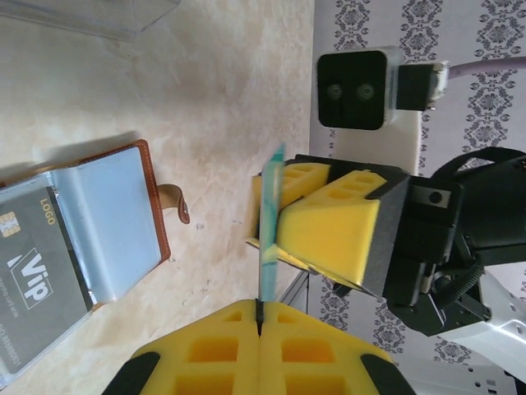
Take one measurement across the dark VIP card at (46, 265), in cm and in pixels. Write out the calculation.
Real size ≈ 9.3 cm
Edges: (46, 187), (46, 350)
Size in pixels = 350 − 187 = 163 px
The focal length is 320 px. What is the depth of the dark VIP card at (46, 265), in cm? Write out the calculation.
Distance from the camera = focal length × real size ÷ size in pixels = 320 × 9.3 ÷ 163 = 18.3 cm
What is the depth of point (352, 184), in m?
0.142
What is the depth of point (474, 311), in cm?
25.3
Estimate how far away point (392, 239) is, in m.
0.148
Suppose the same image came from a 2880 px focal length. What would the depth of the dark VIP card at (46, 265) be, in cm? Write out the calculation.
Distance from the camera = focal length × real size ÷ size in pixels = 2880 × 9.3 ÷ 163 = 164.3 cm
